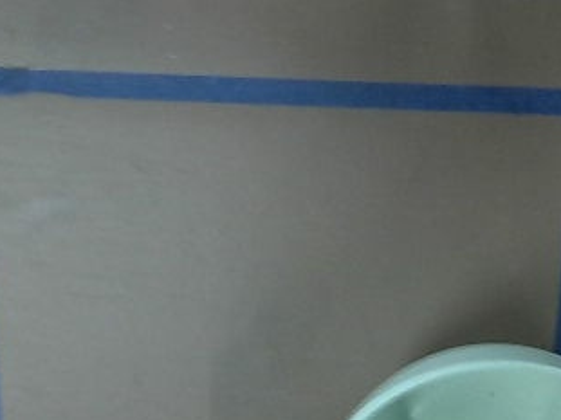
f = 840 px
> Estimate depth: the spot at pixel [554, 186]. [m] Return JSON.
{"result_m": 0.302}
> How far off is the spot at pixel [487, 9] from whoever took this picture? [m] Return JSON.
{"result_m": 0.290}
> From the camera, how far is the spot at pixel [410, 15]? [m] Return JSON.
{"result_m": 0.296}
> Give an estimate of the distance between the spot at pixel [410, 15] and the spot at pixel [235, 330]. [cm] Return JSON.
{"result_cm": 14.2}
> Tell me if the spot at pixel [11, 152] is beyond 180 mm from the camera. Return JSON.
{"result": true}
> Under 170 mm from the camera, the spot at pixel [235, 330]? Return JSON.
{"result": false}
